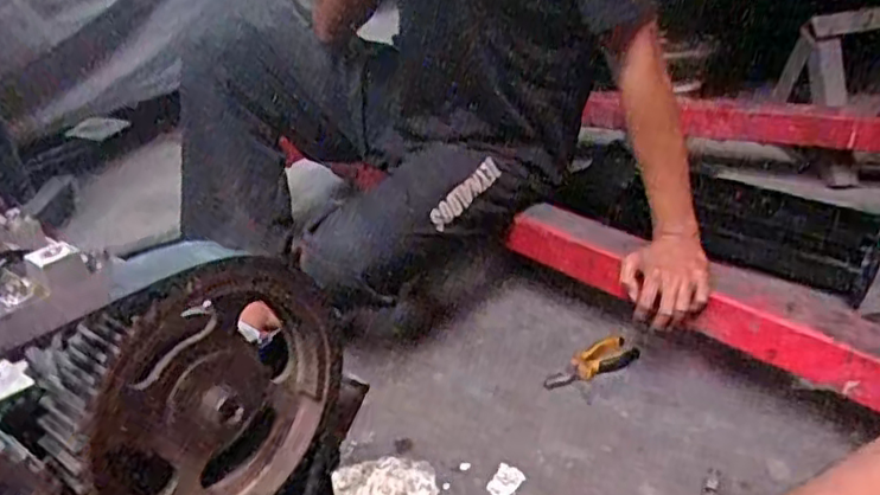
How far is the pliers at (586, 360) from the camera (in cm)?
111.7
